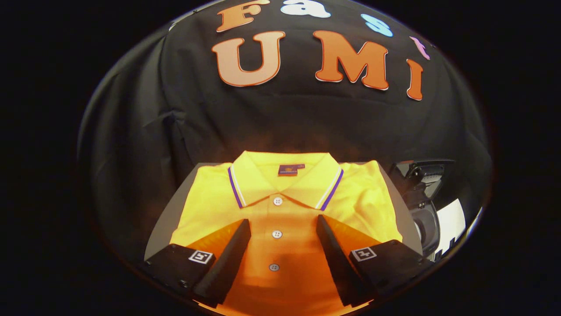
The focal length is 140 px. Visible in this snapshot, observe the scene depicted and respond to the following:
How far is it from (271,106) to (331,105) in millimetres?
273

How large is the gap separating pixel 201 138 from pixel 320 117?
0.618m

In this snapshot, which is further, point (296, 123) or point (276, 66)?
point (296, 123)

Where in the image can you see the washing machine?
[423, 197]

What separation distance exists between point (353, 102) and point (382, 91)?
201 mm

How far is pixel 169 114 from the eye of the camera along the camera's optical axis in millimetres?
465

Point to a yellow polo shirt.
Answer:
(280,206)

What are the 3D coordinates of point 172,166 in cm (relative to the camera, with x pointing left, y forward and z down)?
(55.2, 52.7, 3.1)

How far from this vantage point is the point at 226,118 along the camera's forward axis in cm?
62.5

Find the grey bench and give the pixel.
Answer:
[168,219]

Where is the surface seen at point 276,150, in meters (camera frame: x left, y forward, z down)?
(0.041, 0.740, -0.061)

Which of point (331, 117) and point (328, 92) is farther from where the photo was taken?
point (331, 117)

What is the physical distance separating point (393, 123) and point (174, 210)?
99.3cm

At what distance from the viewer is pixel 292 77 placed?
1.614ft

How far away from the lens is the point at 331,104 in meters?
0.570

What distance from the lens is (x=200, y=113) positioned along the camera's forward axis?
576 mm

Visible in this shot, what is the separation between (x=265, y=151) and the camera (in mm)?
747

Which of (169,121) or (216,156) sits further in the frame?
(216,156)

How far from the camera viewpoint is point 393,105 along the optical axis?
20.94 inches

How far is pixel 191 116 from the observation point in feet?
1.833
